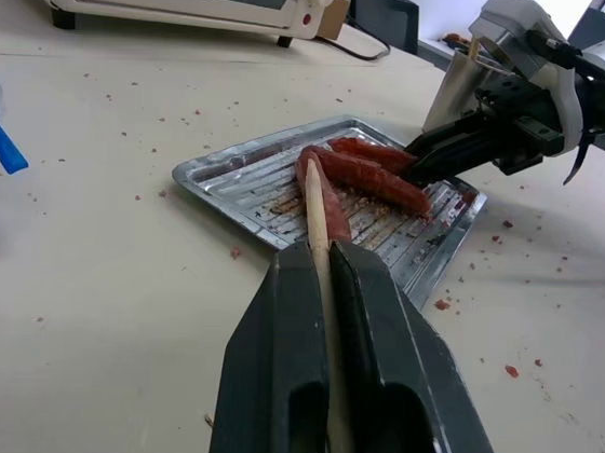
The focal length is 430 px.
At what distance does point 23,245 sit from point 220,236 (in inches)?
3.19

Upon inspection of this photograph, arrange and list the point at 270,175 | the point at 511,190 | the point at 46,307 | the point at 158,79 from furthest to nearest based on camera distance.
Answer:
the point at 511,190
the point at 158,79
the point at 270,175
the point at 46,307

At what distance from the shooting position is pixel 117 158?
0.230 meters

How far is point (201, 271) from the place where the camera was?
182 mm

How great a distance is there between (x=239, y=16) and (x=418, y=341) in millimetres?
477

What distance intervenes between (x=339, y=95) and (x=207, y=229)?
1.058 ft

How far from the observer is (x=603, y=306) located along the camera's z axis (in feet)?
0.913

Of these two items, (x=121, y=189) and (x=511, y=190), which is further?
(x=511, y=190)

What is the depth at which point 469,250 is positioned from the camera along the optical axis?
276 millimetres

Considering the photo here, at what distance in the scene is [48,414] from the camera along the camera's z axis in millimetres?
116

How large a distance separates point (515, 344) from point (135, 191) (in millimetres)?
205

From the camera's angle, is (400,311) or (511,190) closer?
(400,311)

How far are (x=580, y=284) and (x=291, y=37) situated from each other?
43.5 cm

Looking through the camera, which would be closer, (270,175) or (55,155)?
(55,155)

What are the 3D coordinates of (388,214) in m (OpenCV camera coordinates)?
(0.054, -0.008, 0.276)

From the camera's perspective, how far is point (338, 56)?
643 millimetres

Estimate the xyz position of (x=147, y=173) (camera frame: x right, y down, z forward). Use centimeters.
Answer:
(-8.4, -2.9, 22.6)

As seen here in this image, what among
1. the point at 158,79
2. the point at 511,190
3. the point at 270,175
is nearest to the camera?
the point at 270,175

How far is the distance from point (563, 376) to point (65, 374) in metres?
0.215

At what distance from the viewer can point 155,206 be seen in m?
0.206

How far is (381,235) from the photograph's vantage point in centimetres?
25.1

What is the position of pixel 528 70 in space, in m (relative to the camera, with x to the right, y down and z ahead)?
(0.156, -0.108, 0.299)

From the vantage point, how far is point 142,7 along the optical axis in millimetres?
369
